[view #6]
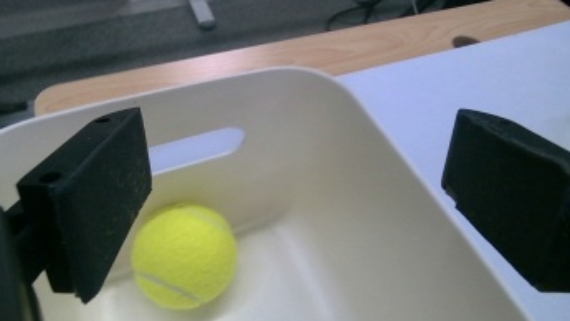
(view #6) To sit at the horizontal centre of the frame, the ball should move right.
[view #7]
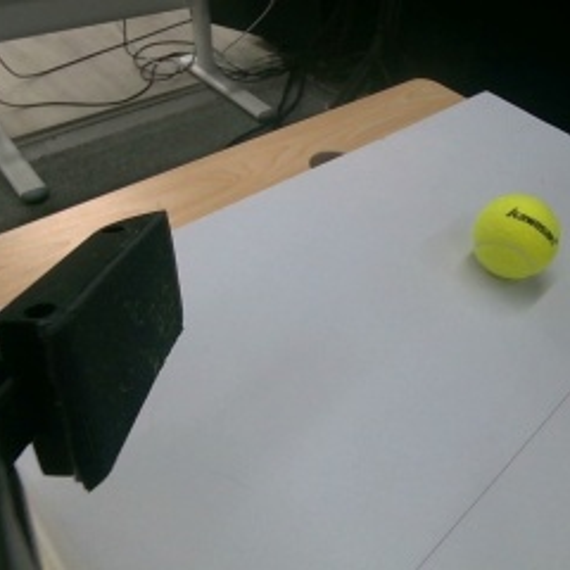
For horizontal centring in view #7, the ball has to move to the left.
